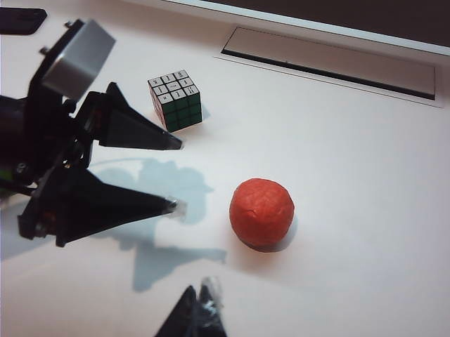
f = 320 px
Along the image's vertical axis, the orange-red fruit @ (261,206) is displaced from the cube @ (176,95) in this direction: down.
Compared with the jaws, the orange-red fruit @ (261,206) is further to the right in the image.
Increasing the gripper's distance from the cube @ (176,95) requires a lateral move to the right.
